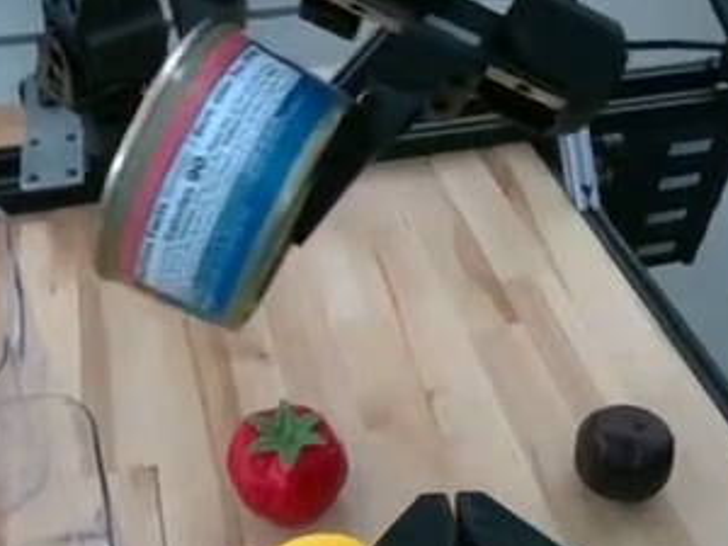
The dark round fruit seen at (622, 435) is approximately 5.3 cm in width.
To fit around the red tomato seen at (287, 462), the fingers should spread 6.1 cm.
A gripper closing on the blue-and-red labelled can seen at (239, 112) needs an opening of about 4.7 cm.
The object referred to as the blue-and-red labelled can seen at (239, 112) is roughly 7.4 cm long.
The depth of the red tomato seen at (287, 462) is 41.4 cm.
